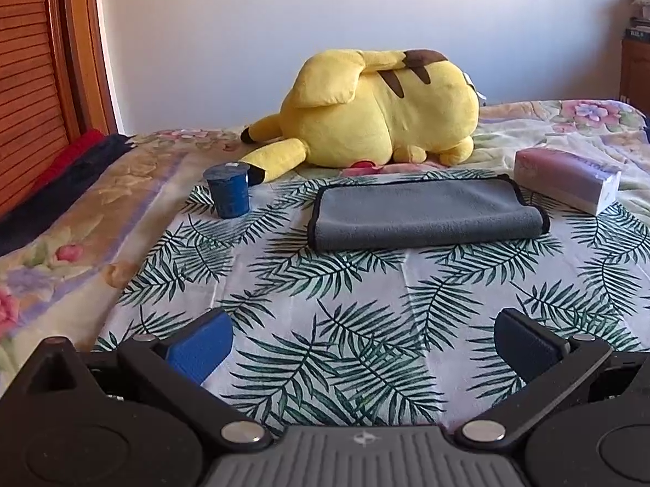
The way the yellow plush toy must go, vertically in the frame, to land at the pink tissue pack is down.
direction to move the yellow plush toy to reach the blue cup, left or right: left
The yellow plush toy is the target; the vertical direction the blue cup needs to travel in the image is up.
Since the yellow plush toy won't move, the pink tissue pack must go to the left in the image to meet it.
